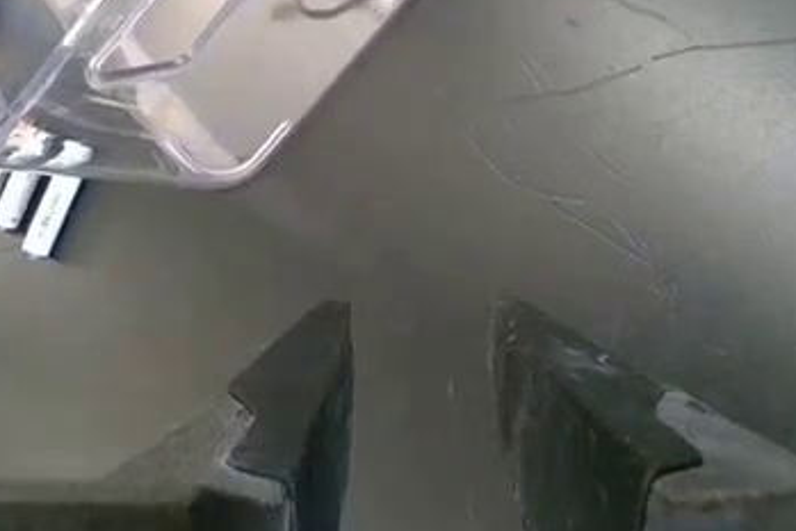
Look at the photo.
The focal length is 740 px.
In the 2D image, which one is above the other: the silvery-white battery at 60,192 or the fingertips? The silvery-white battery at 60,192
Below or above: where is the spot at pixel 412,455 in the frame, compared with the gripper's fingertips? Below
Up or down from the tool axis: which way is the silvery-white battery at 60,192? Down
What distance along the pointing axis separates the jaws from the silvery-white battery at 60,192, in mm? 176 mm
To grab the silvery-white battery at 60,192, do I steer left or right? Left
